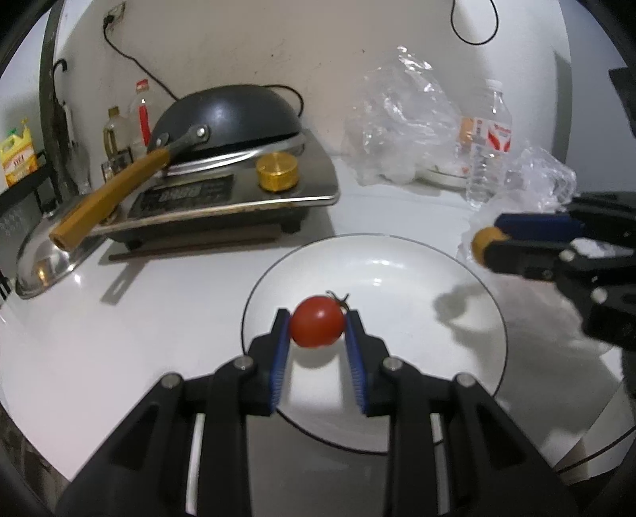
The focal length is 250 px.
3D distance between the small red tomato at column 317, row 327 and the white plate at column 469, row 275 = 139 mm
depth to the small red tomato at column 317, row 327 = 106 mm
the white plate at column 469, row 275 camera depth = 168 mm
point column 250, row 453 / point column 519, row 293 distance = 252 mm
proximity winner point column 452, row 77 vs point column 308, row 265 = point column 308, row 265
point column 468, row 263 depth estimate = 205 mm
